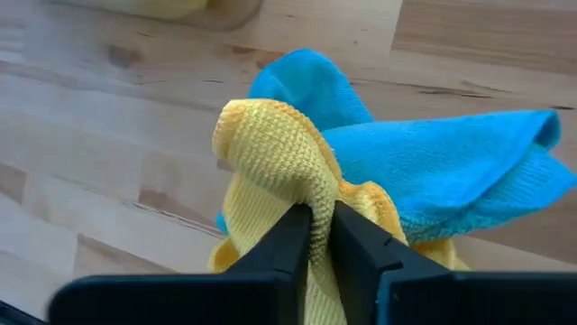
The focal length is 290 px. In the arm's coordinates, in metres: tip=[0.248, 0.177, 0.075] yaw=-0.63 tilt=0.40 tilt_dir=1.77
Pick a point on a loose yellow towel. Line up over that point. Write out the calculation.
Loose yellow towel: at (271, 162)
Going straight down, the gripper lands at: (349, 180)
Error right in the image: about -0.015 m
Error up in the image: about 0.019 m
Image right, in the arm's axes = (cos(yaw), sin(yaw)) = (cos(-0.63), sin(-0.63)) = (0.808, -0.589)
Image up, in the arm's axes = (-sin(yaw), cos(yaw)) = (0.589, 0.808)
Move = error right * image right + error up * image up = -0.015 * (0.808, -0.589) + 0.019 * (0.589, 0.808) = (-0.001, 0.024) m
Target = tip + move = (0.248, 0.177) + (-0.001, 0.024) = (0.247, 0.201) m
Length of the move = sqrt((-0.001)^2 + 0.024^2) = 0.024 m
Lined up before the move (within 0.02 m)? 0.024 >= 0.02, so no
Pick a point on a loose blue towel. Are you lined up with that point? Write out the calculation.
Loose blue towel: at (433, 171)
Going straight down, the gripper lands at: (349, 180)
Error right in the image: about 0.047 m
Error up in the image: about 0.010 m
Image right, in the arm's axes = (cos(yaw), sin(yaw)) = (cos(-0.63), sin(-0.63)) = (0.808, -0.589)
Image up, in the arm's axes = (-sin(yaw), cos(yaw)) = (0.589, 0.808)
Move = error right * image right + error up * image up = 0.047 * (0.808, -0.589) + 0.010 * (0.589, 0.808) = (0.044, -0.020) m
Target = tip + move = (0.248, 0.177) + (0.044, -0.020) = (0.292, 0.157) m
Length of the move = sqrt(0.044^2 + (-0.020)^2) = 0.048 m
Lined up (within 0.02 m)? 0.048 >= 0.02, so no
